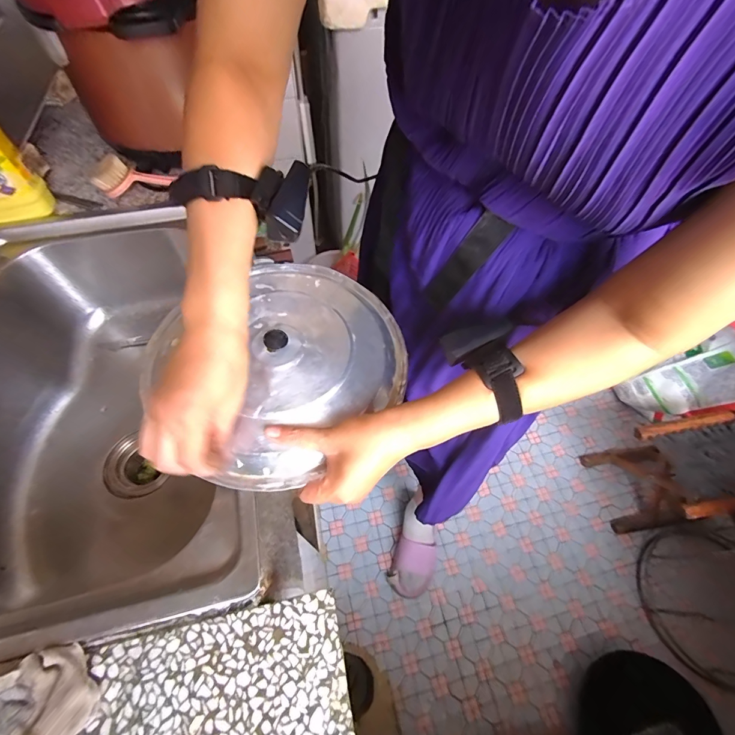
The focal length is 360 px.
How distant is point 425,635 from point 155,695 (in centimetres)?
88.4

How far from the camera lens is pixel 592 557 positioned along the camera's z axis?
1.04 meters

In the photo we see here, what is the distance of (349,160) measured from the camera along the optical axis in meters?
1.08

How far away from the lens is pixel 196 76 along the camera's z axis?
0.951 ft

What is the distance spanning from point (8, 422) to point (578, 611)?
129.7 cm

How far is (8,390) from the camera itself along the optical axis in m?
0.53

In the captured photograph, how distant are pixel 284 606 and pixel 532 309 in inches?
14.96

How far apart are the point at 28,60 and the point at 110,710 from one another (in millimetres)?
978

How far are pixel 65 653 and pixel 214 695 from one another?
0.12 meters

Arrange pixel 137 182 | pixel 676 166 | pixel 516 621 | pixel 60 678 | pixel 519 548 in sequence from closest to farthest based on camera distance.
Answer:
pixel 676 166 < pixel 60 678 < pixel 137 182 < pixel 516 621 < pixel 519 548

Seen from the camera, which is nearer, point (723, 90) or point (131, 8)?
point (723, 90)

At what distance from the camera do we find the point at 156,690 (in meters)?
0.29

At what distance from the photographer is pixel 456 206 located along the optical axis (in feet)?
1.18

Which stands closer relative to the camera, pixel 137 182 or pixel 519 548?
pixel 137 182

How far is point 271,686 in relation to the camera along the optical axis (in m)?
0.29

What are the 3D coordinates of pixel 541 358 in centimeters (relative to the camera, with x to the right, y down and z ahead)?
(14.9, -0.8, 31.1)

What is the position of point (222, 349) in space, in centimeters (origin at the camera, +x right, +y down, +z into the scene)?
(-12.5, -1.5, 31.4)

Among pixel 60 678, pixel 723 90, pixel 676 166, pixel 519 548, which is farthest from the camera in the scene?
pixel 519 548

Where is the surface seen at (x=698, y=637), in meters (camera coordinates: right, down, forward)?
(0.822, 0.670, 0.903)

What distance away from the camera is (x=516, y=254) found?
0.36 m

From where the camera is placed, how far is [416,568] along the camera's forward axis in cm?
102.2

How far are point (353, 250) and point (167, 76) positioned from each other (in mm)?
785

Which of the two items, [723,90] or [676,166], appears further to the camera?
[676,166]
